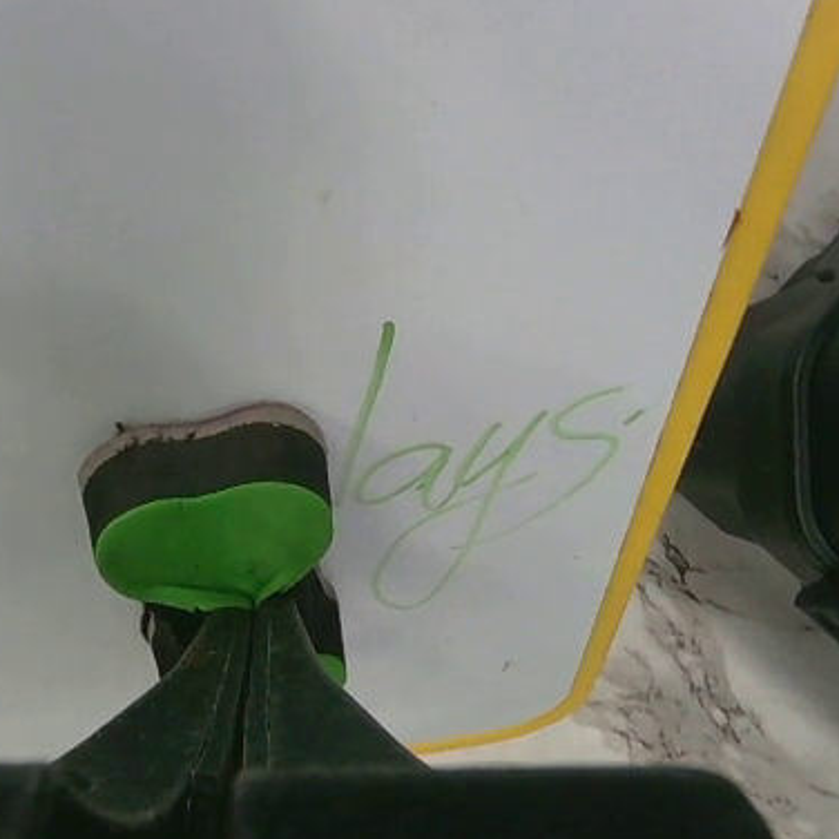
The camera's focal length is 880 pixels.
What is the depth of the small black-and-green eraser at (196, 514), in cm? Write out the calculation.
Physical span: about 3.8 cm
Opposite edges: (91, 532), (328, 492)
Apparent span = sqrt((328 - 91)^2 + (532 - 492)^2) = 240 px
Depth = focal length * physical span / apparent span = 880 * 3.8 / 240 = 13.9 cm
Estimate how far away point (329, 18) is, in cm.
10.1
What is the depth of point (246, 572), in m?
0.140
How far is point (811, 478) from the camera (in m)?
0.161
